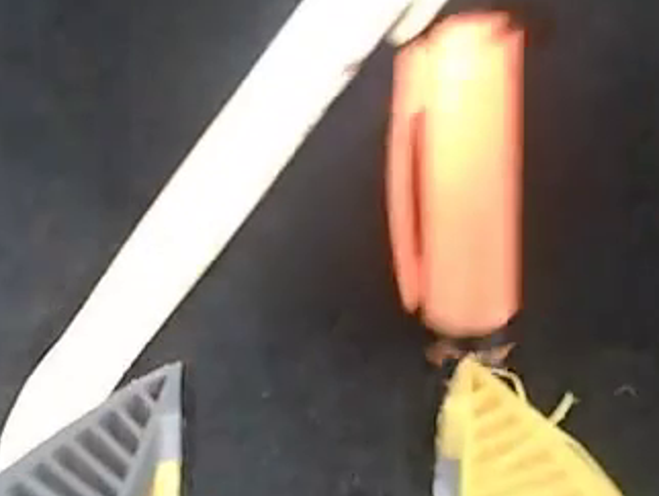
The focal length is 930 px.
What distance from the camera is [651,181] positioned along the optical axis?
136mm

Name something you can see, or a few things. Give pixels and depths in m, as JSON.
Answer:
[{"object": "pen", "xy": [303, 107], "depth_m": 0.128}]

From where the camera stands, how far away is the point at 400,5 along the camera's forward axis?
0.402 ft

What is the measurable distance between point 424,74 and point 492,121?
0.011 m

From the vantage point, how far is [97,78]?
0.123 metres

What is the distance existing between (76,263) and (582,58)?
0.251 ft

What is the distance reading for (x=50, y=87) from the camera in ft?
0.405

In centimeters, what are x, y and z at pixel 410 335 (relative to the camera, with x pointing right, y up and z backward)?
(1.2, -1.3, -14.6)

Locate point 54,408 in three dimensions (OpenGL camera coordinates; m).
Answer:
(-0.044, -0.026, -0.146)

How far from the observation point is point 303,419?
150mm

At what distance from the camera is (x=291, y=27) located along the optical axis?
12.3cm

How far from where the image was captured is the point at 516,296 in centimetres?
14.4

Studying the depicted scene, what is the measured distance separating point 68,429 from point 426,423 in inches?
2.44

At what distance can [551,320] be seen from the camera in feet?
0.479
